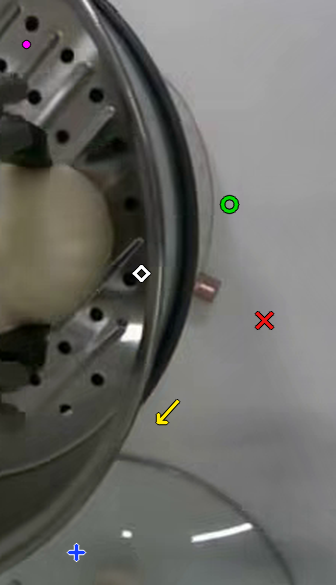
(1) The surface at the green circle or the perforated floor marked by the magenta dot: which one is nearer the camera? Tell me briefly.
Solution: Looks like the perforated floor marked by the magenta dot.
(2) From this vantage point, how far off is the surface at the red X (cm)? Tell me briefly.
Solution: Around 38.0 centimetres.
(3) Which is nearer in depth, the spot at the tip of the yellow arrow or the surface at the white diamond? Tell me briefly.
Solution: The surface at the white diamond, it seems.
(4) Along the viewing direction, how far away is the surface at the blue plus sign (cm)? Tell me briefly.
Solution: Looks like 45.7 centimetres.
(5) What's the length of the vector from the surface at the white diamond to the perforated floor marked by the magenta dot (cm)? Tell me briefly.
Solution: I'd say 11.8 centimetres.
